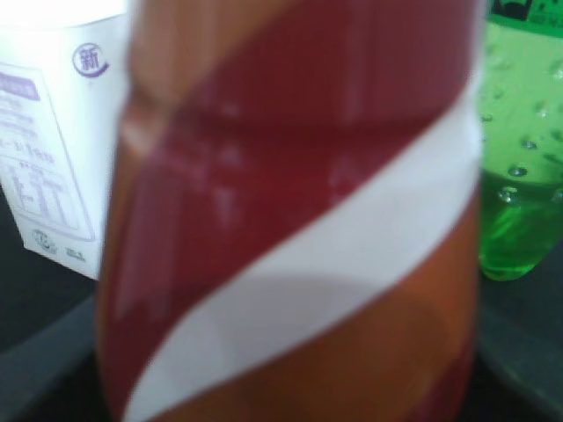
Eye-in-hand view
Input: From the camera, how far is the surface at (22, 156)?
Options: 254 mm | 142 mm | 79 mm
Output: 142 mm
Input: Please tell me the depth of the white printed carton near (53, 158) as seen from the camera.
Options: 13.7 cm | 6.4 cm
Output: 13.7 cm
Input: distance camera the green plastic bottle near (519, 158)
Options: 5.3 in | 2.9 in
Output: 5.3 in
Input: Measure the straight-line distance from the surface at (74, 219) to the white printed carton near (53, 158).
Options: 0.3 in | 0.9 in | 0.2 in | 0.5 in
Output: 0.9 in
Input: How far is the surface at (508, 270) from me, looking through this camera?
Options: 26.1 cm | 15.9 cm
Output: 15.9 cm
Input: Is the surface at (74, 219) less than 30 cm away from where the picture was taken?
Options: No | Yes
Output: Yes
